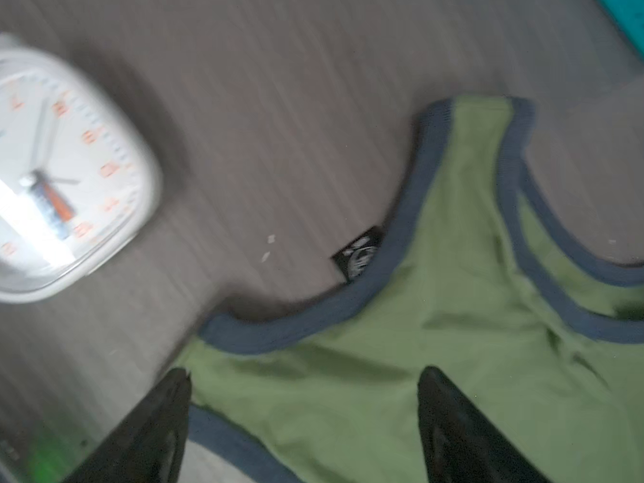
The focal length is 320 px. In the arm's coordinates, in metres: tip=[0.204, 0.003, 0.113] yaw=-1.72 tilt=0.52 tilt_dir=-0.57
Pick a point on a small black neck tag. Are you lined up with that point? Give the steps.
Small black neck tag: pixel (351, 259)
Spot straight below the gripper: (250, 296)
Offset right in the picture: about 0.067 m
Offset up in the picture: about 0.020 m
Picture right, in the arm's axes = (cos(yaw), sin(yaw)) = (cos(-1.72), sin(-1.72)) = (-0.149, -0.989)
Picture up, in the arm's axes = (-sin(yaw), cos(yaw)) = (0.989, -0.149)
Move = offset right * picture right + offset up * picture up = 0.067 * (-0.149, -0.989) + 0.020 * (0.989, -0.149) = (0.010, -0.069) m
Goal = tip + move = (0.204, 0.003) + (0.010, -0.069) = (0.214, -0.066) m
Length of the move = sqrt(0.010^2 + (-0.069)^2) = 0.070 m
Lined up (within 0.02 m)? 0.070 >= 0.02, so no
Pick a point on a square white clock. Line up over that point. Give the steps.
Square white clock: pixel (11, 173)
Spot straight below the gripper: (250, 296)
Offset right in the picture: about -0.109 m
Offset up in the picture: about 0.067 m
Picture right, in the arm's axes = (cos(yaw), sin(yaw)) = (cos(-1.72), sin(-1.72)) = (-0.149, -0.989)
Picture up, in the arm's axes = (-sin(yaw), cos(yaw)) = (0.989, -0.149)
Move = offset right * picture right + offset up * picture up = -0.109 * (-0.149, -0.989) + 0.067 * (0.989, -0.149) = (0.083, 0.098) m
Goal = tip + move = (0.204, 0.003) + (0.083, 0.098) = (0.287, 0.101) m
Length of the move = sqrt(0.083^2 + 0.098^2) = 0.128 m
Already lined up (within 0.02 m)? 0.128 >= 0.02, so no
